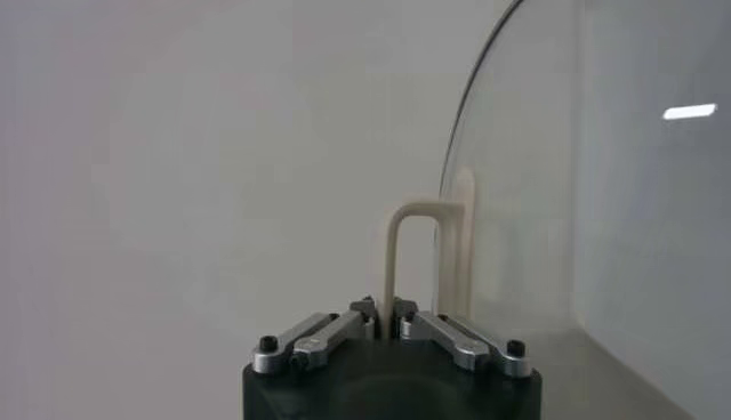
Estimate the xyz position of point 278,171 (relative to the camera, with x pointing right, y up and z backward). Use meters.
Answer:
(-0.135, 0.061, -0.570)

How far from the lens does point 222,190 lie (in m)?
0.58

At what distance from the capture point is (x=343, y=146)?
0.56 meters

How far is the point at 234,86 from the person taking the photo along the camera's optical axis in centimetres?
56.8

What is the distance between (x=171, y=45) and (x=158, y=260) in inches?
13.23

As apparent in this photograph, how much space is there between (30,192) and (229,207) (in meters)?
0.32

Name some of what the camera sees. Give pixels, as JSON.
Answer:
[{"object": "glass", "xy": [571, 171]}, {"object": "handle", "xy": [410, 210]}]

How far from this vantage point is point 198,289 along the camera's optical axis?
23.05 inches

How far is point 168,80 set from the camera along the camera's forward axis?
0.58 m

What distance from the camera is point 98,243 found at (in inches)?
23.17

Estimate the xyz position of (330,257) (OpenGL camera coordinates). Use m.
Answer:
(-0.055, -0.068, -0.567)

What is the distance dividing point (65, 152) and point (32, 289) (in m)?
0.23

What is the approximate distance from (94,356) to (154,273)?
0.570 ft

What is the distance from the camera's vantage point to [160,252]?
587 millimetres

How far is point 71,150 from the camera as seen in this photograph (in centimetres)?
58.3
